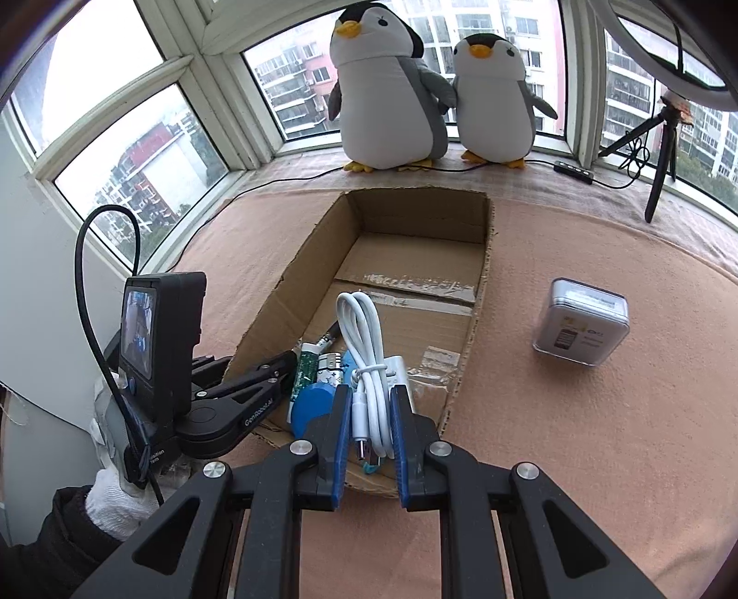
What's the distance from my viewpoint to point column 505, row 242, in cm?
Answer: 28.5 centimeters.
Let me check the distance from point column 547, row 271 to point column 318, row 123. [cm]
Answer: 58.8 centimeters.
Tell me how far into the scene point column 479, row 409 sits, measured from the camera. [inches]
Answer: 8.1 inches.
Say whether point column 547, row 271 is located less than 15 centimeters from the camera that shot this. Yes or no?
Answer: No.
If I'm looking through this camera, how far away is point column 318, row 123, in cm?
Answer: 54.4 centimeters.
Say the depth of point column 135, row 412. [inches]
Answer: 4.5 inches.
